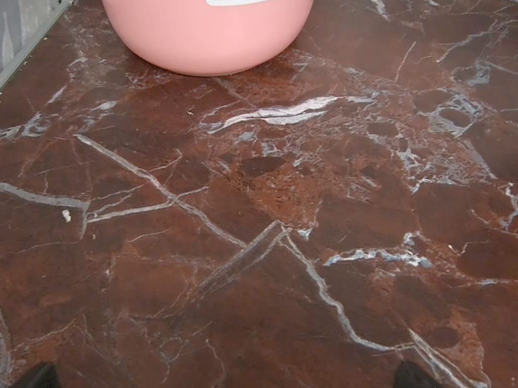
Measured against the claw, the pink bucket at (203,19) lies left.
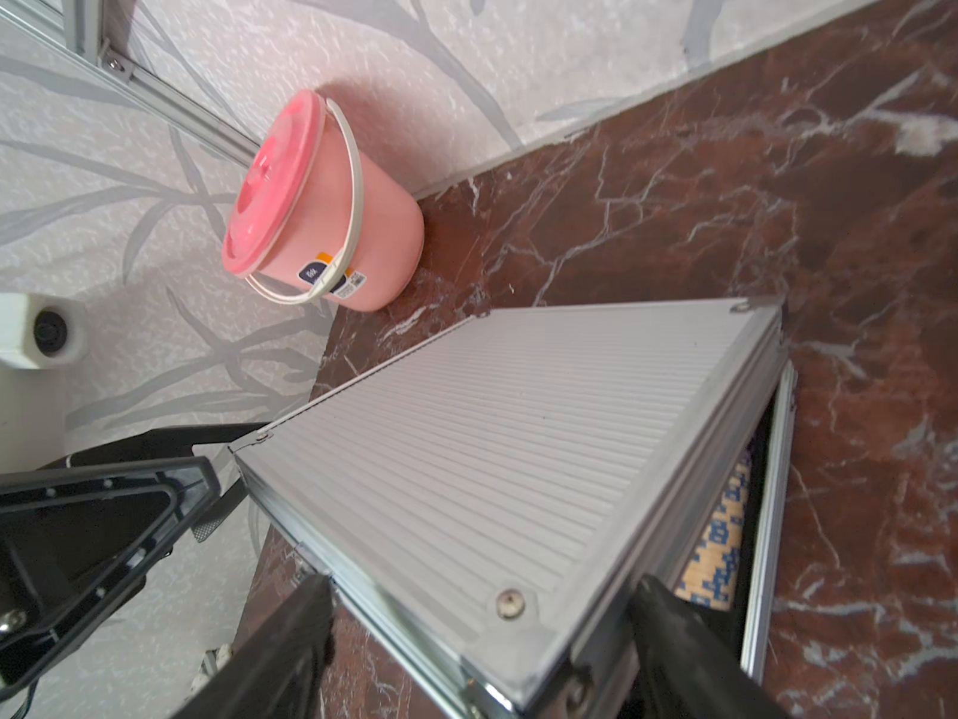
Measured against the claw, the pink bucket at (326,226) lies left.
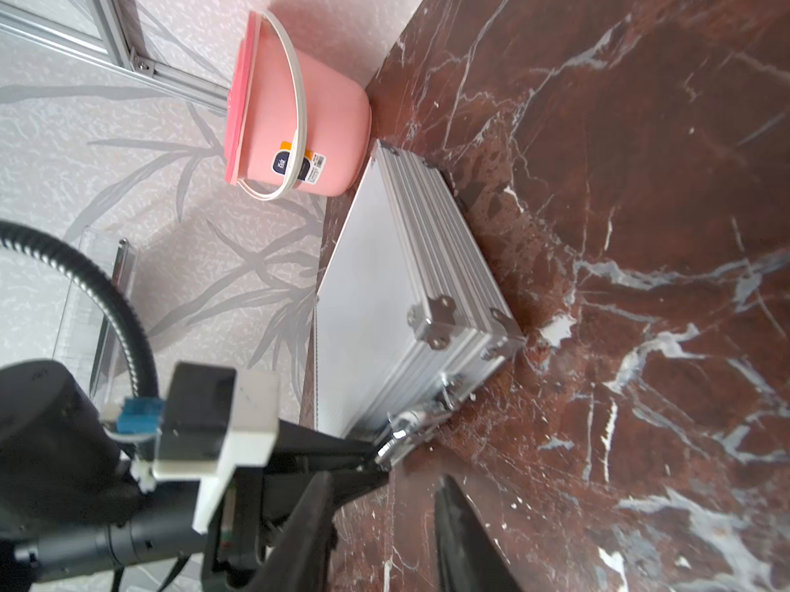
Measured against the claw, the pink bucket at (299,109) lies left.
